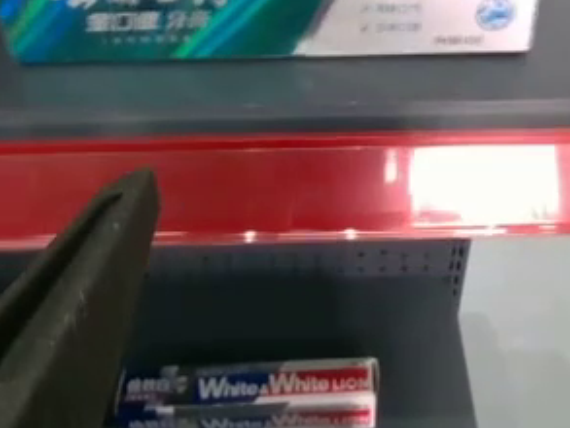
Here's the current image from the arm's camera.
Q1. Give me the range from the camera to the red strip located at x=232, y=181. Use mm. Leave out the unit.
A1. 238

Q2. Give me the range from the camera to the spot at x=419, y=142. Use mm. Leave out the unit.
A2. 227

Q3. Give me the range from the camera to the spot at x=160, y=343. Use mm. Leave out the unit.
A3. 617

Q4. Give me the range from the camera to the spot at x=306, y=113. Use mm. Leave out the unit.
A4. 232

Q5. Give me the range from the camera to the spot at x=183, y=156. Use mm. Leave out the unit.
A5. 238

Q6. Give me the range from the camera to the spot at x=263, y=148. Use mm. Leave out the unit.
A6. 234

